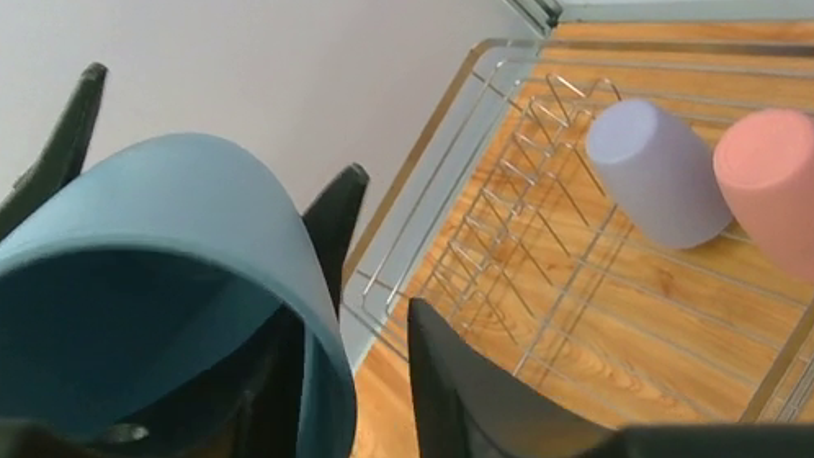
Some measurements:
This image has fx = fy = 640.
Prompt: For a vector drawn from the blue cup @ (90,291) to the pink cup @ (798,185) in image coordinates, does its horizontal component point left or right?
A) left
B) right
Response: B) right

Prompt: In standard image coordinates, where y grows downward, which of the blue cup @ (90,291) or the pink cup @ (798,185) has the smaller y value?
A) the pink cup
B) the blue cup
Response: A) the pink cup

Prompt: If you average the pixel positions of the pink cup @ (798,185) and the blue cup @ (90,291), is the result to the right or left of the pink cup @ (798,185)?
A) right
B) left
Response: B) left

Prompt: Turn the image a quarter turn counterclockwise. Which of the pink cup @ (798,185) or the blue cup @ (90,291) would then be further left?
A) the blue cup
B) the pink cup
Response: B) the pink cup

